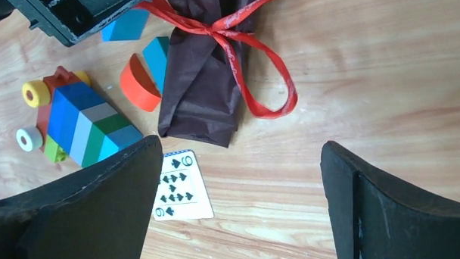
Q: Which side of the frame should the arm head for if it wants to touch the bright blue plastic toy block at (x=155, y=52): right or left?
A: Left
Q: Should a stitched panorama frame go on the left or right edge to reveal more space on the side of the gripper opposite the thin red ribbon at (x=159, y=7)?
A: Right
Q: The bright blue plastic toy block at (x=155, y=52) never gets reached by a sideways scan starting at the image centre if the scan goes which way, left or right?
A: Right
